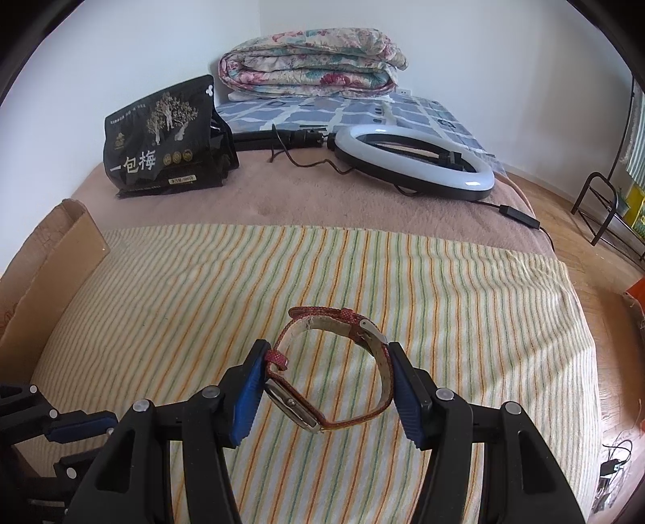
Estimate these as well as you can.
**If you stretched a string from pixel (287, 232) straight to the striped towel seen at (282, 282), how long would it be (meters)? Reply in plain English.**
The real-world distance between pixel (287, 232) and the striped towel seen at (282, 282) is approximately 0.056 m.

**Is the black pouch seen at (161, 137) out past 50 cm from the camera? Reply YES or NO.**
NO.

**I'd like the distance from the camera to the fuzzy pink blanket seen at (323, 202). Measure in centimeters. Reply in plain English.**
The range from the camera to the fuzzy pink blanket seen at (323, 202) is 25.9 cm.

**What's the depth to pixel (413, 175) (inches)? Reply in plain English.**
In this image, the depth of pixel (413, 175) is roughly 9.7 in.

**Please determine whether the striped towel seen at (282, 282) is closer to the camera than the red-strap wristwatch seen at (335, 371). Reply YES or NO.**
NO.

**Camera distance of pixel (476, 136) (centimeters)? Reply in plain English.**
The range from the camera to pixel (476, 136) is 110.1 cm.

